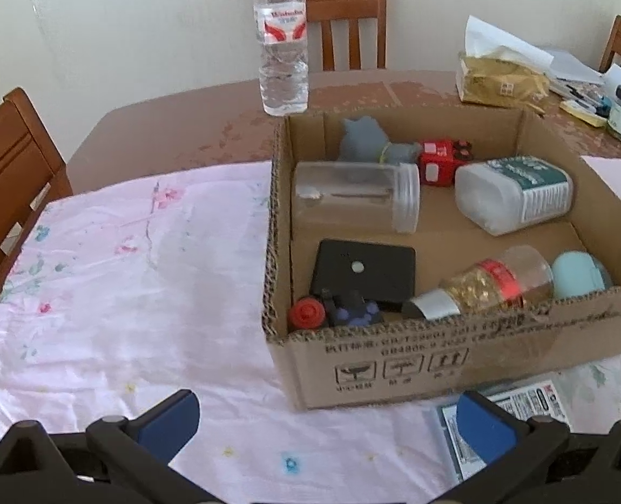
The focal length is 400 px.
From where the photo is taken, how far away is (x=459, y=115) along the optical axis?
0.35 meters

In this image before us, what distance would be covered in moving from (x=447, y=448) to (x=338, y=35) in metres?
1.20

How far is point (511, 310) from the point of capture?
170 millimetres

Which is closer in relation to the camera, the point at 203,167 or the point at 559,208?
the point at 559,208

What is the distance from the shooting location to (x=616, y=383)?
0.21 meters

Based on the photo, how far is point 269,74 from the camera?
47.3 centimetres

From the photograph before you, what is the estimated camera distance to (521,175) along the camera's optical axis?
27.5 centimetres

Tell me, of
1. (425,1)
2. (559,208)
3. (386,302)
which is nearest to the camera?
(386,302)

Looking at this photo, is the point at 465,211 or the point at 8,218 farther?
the point at 8,218

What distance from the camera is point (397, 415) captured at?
0.21 meters

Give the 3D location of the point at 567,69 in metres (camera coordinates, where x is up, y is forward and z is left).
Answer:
(0.606, 0.987, -0.792)

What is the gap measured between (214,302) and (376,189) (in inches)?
5.52

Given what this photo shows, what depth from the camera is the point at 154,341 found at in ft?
0.86

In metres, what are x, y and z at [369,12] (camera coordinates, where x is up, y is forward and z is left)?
(0.730, 1.053, -0.165)

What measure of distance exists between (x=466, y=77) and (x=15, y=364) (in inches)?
24.06

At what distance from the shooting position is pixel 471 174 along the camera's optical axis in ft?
0.95

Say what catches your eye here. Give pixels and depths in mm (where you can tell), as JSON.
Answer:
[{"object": "white bottle", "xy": [517, 196], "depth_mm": 261}, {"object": "cardboard box", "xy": [468, 368], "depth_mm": 199}, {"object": "pack", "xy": [511, 411]}, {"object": "spice jar", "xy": [490, 282], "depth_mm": 207}, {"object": "water bottle", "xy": [284, 39]}, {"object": "gold packet", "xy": [500, 80], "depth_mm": 483}]

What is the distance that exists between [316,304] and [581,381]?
184 mm
